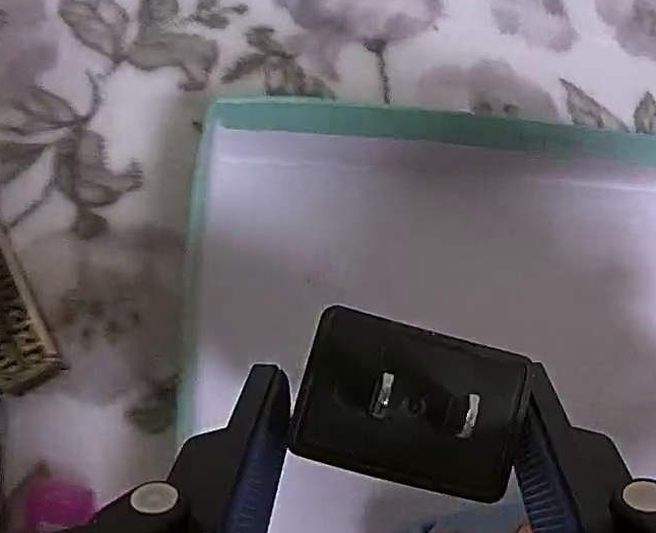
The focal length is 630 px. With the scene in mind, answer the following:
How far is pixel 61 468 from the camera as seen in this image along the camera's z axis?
0.166 metres

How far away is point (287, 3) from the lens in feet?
0.778

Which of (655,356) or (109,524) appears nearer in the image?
(109,524)

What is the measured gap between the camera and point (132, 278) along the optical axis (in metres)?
0.190

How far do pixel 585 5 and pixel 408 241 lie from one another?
0.538 ft

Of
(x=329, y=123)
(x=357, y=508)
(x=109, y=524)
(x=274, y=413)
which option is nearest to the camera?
(x=109, y=524)

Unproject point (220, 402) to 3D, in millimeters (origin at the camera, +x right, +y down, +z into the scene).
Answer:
(-32, 40, 179)

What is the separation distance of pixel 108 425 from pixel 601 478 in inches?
5.54

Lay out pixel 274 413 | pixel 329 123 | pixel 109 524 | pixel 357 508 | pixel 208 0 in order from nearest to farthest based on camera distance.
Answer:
pixel 109 524 → pixel 274 413 → pixel 357 508 → pixel 329 123 → pixel 208 0

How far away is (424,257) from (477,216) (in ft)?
0.085

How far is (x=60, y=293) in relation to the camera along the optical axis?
0.605 ft

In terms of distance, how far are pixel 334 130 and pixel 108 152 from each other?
3.10 inches

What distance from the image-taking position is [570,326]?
20.2 cm

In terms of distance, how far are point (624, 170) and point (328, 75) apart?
12.0 cm

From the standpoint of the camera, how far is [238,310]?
0.620ft

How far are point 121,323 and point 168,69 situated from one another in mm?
96

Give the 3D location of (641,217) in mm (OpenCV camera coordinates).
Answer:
(123, -18, 223)

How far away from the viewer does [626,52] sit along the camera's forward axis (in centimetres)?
26.1

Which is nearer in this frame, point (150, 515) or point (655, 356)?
point (150, 515)

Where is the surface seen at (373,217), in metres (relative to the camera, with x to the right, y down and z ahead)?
(0.015, -0.016, 0.206)

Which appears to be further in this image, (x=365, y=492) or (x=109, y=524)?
(x=365, y=492)

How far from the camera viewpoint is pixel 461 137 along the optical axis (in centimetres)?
20.2

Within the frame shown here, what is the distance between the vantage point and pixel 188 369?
6.14 inches
